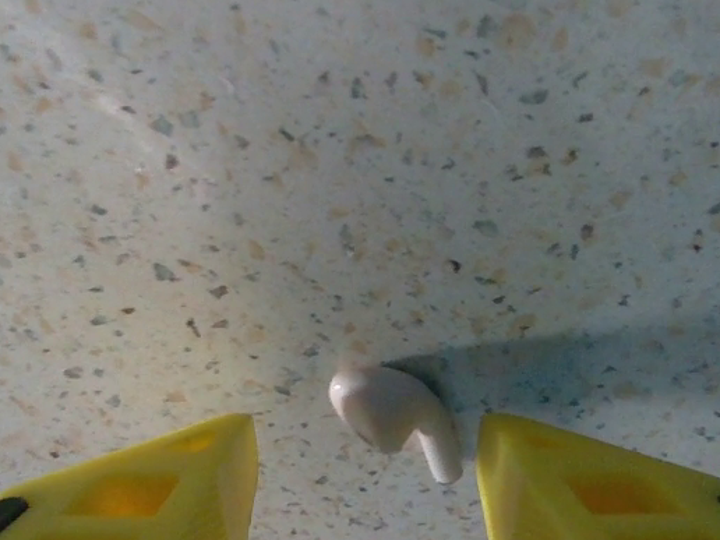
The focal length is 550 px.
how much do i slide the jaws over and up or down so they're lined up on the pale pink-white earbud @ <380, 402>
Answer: 0.003 m to the right, 0.003 m up
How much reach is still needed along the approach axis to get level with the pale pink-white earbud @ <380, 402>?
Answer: about 0.005 m
